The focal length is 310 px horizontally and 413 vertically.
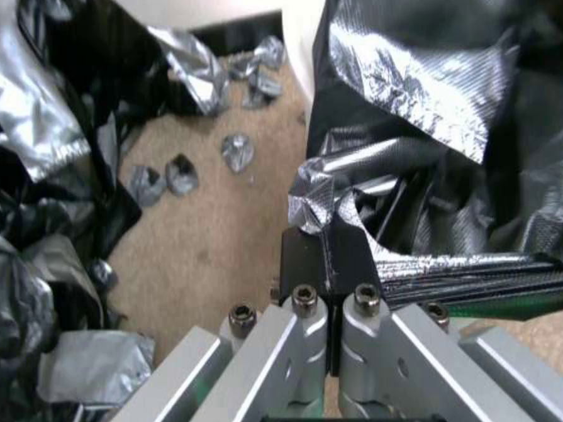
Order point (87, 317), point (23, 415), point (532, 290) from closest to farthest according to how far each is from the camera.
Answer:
point (532, 290) < point (23, 415) < point (87, 317)

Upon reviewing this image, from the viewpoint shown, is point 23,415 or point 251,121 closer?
point 23,415

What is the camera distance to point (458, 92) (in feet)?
0.49

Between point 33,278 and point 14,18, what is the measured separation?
0.21 m

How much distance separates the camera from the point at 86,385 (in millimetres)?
325

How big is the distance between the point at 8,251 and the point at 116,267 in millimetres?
142

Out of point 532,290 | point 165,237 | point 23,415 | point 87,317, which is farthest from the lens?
point 165,237

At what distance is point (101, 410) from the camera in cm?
33.9

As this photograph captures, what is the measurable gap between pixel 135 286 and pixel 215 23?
35.6 centimetres

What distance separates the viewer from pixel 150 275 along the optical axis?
41.7 cm

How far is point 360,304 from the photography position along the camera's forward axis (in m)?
0.10

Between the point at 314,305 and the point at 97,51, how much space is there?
1.412ft

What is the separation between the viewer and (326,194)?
14.2 centimetres

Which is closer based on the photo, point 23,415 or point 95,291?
point 23,415

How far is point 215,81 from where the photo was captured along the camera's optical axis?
459 mm

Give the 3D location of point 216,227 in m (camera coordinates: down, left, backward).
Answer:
(0.018, 0.092, -0.438)

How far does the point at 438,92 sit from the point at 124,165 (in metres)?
0.47

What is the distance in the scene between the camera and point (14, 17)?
32.7cm

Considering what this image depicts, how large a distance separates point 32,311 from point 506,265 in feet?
1.21

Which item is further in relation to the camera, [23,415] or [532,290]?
[23,415]

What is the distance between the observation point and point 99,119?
1.509 ft

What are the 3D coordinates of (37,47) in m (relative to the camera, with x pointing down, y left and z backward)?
(-0.138, 0.274, -0.346)

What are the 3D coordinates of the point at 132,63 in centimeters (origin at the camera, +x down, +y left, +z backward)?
(-15.6, 21.0, -43.4)
